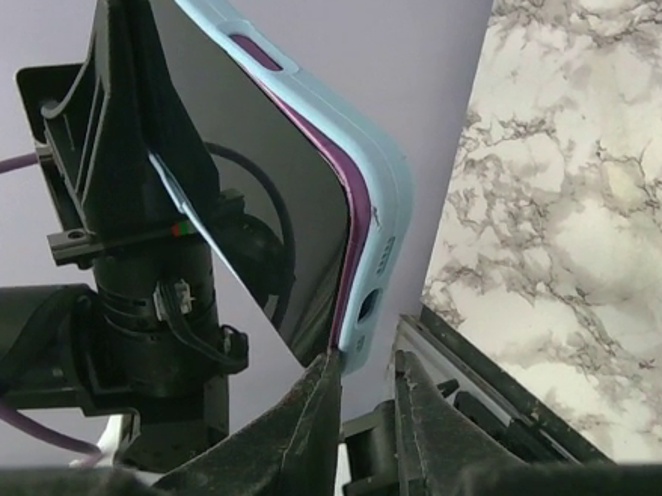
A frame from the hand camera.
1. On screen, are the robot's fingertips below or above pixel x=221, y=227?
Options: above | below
below
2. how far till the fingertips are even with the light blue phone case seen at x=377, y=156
1.4cm.
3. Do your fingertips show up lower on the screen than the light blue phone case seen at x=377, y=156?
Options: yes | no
yes
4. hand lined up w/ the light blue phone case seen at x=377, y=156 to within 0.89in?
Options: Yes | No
No
